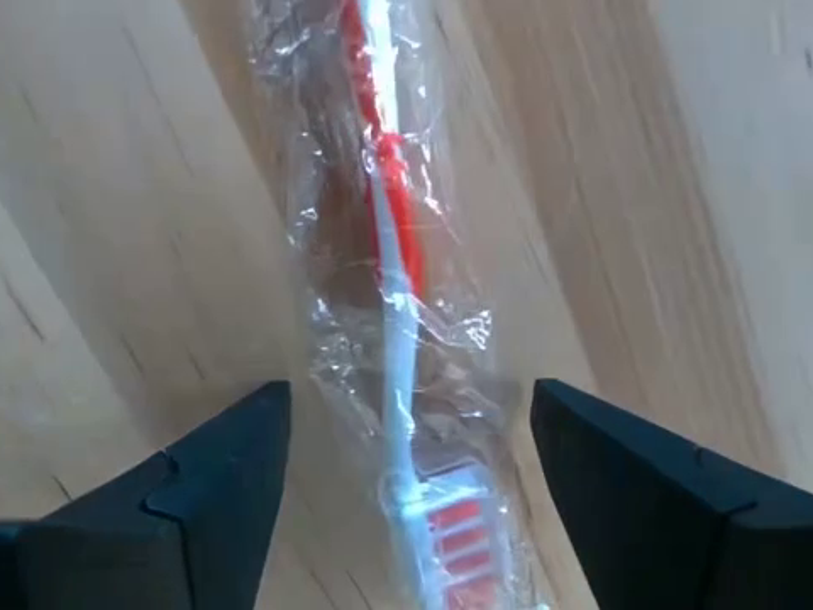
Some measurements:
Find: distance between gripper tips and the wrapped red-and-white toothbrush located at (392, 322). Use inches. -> The wrapped red-and-white toothbrush located at (392, 322) is 0.8in away.
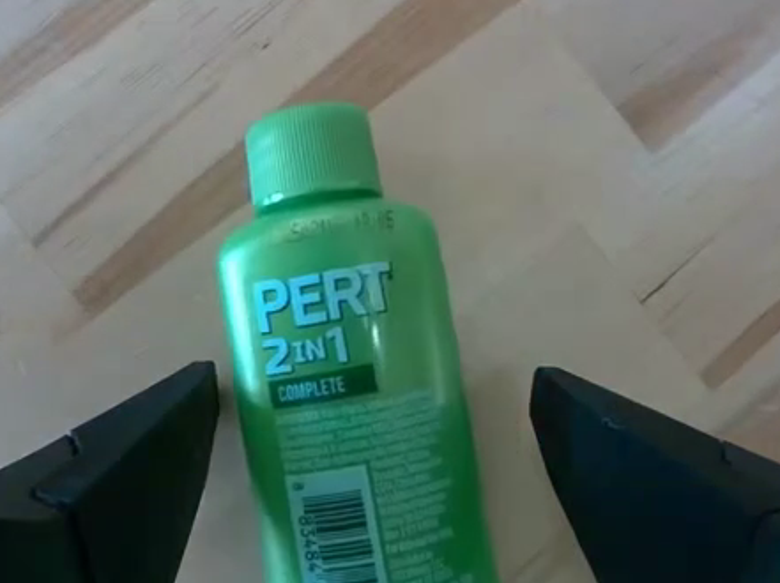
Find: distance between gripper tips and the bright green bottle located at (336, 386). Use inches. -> The bright green bottle located at (336, 386) is 1.2in away.
